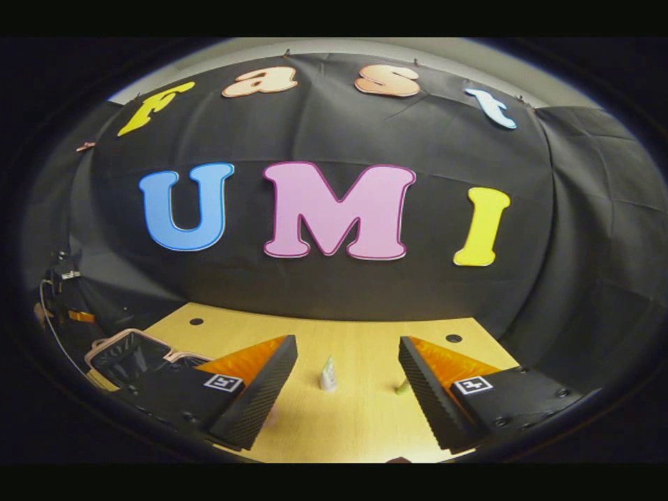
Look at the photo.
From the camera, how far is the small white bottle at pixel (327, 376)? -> 36.1 centimetres
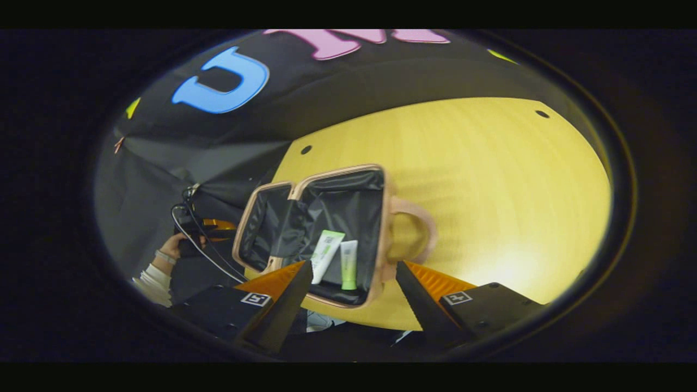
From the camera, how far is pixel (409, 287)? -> 10.8 centimetres
